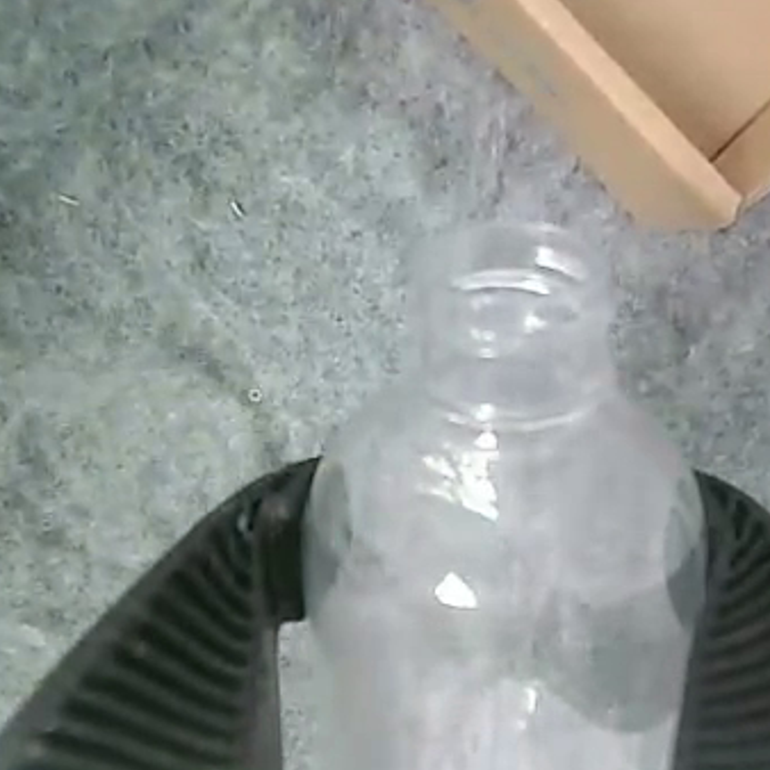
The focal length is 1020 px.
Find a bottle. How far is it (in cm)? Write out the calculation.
Pixel: (459, 559)
Opposite edges: (306, 551), (705, 551)
Size in pixels = 705 - 306 = 399 px
True size ~ 4.6 cm
Depth = focal length * true size / size in pixels = 1020 * 4.6 / 399 = 11.8 cm
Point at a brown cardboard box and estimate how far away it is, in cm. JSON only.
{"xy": [691, 5], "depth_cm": 22.9}
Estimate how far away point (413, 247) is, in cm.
22.5
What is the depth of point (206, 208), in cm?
21.8
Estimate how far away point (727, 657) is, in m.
0.100
